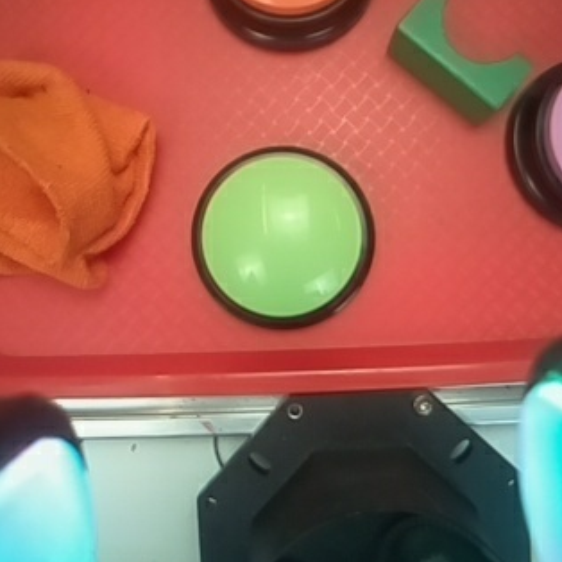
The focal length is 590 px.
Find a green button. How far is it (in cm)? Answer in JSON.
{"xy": [283, 229], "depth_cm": 25.3}
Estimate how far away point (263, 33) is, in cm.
28.1
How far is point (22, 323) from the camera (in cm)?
27.9
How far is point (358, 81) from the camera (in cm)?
29.3
